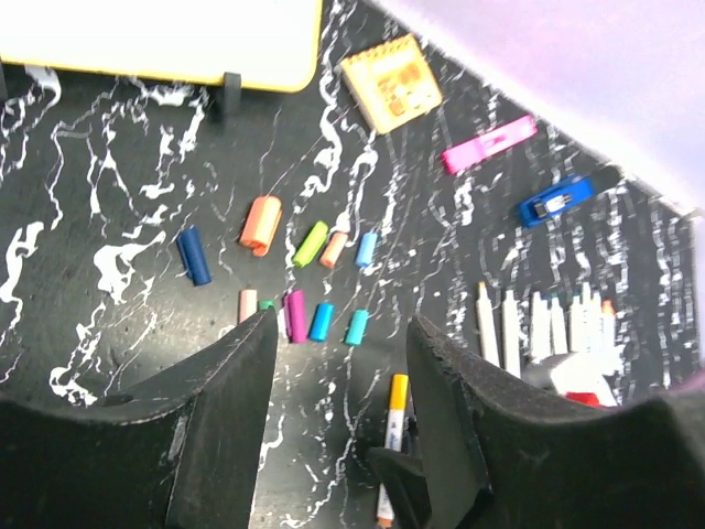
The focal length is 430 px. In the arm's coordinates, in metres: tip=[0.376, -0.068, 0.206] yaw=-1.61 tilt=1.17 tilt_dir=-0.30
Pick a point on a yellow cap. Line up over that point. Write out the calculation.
Yellow cap: at (398, 393)
Where the gripper would land: (204, 345)
Gap right in the picture: about 0.168 m
Gap up in the picture: about -0.037 m
Picture right, in the arm's axes = (cos(yaw), sin(yaw)) = (cos(-1.61), sin(-1.61)) = (-0.039, -0.999)
Picture up, in the arm's axes = (-sin(yaw), cos(yaw)) = (0.999, -0.039)
Move = gap right * picture right + gap up * picture up = 0.168 * (-0.039, -0.999) + (-0.037) * (0.999, -0.039) = (-0.044, -0.166) m
New position = tip + move = (0.376, -0.068) + (-0.044, -0.166) = (0.332, -0.234) m
Length of the move = sqrt((-0.044)^2 + (-0.166)^2) = 0.172 m
Lined up before moving (within 0.02 m)? 0.172 >= 0.02, so no
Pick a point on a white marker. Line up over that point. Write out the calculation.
White marker: at (488, 336)
Where the gripper would land: (204, 345)
Gap right in the picture: about 0.286 m
Gap up in the picture: about 0.016 m
Picture right, in the arm's axes = (cos(yaw), sin(yaw)) = (cos(-1.61), sin(-1.61)) = (-0.039, -0.999)
Picture up, in the arm's axes = (-sin(yaw), cos(yaw)) = (0.999, -0.039)
Move = gap right * picture right + gap up * picture up = 0.286 * (-0.039, -0.999) + 0.016 * (0.999, -0.039) = (0.005, -0.286) m
New position = tip + move = (0.376, -0.068) + (0.005, -0.286) = (0.381, -0.354) m
Length of the move = sqrt(0.005^2 + (-0.286)^2) = 0.286 m
Lined up before moving (within 0.02 m)? 0.286 >= 0.02, so no
